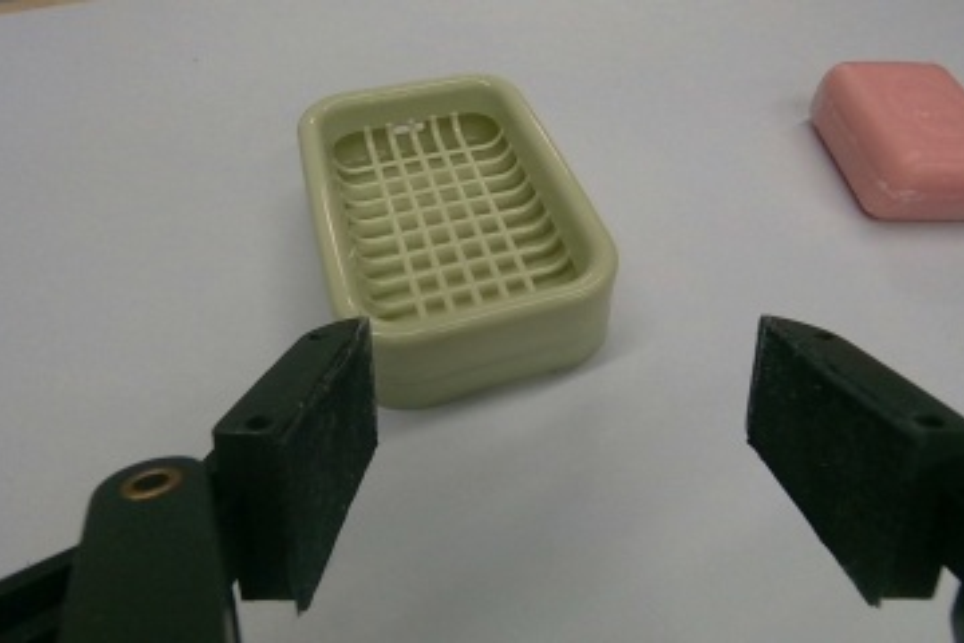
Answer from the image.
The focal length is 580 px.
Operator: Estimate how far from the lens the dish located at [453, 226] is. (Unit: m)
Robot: 0.197 m
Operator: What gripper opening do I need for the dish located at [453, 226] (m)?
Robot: 0.083 m
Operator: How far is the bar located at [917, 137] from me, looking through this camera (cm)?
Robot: 21.7 cm
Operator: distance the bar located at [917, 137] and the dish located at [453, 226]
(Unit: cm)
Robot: 17.8 cm
